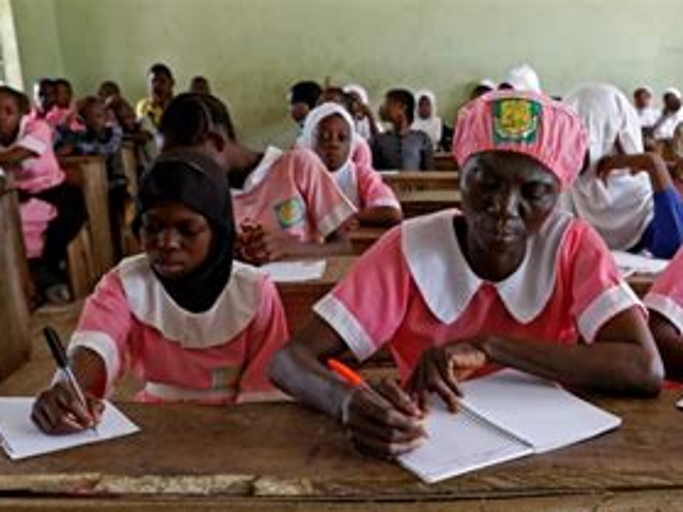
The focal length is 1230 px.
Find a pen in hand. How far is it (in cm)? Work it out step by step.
Position in the image: (67, 373)
Endpoints: (45, 327), (96, 434)
Size in pixels = sqrt((96 - 45)^2 + (434 - 327)^2) = 119 px
Actual size: about 15.0 cm
Distance = focal length * actual size / size in pixels = 1230 * 15.0 / 119 = 155.0 cm
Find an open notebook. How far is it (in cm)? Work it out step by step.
Position in the image: (503, 425)
Endpoints: (400, 456), (618, 417)
Size in pixels = sqrt((618 - 400)^2 + (456 - 417)^2) = 221 px
Actual size: about 27.5 cm
Distance = focal length * actual size / size in pixels = 1230 * 27.5 / 221 = 153.1 cm
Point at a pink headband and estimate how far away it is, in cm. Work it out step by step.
Position in the image: (522, 131)
Endpoints: (459, 116), (586, 145)
Size in pixels = sqrt((586 - 459)^2 + (145 - 116)^2) = 130 px
Actual size: about 18.4 cm
Distance = focal length * actual size / size in pixels = 1230 * 18.4 / 130 = 174.1 cm
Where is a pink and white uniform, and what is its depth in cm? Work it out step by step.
Position in the image: (184, 334)
Endpoints: (79, 322), (280, 346)
Size in pixels = sqrt((280 - 79)^2 + (346 - 322)^2) = 202 px
Actual size: about 34.3 cm
Distance = focal length * actual size / size in pixels = 1230 * 34.3 / 202 = 208.9 cm
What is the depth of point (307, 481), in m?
1.404
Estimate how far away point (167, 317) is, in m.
2.045
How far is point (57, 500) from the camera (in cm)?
139.9
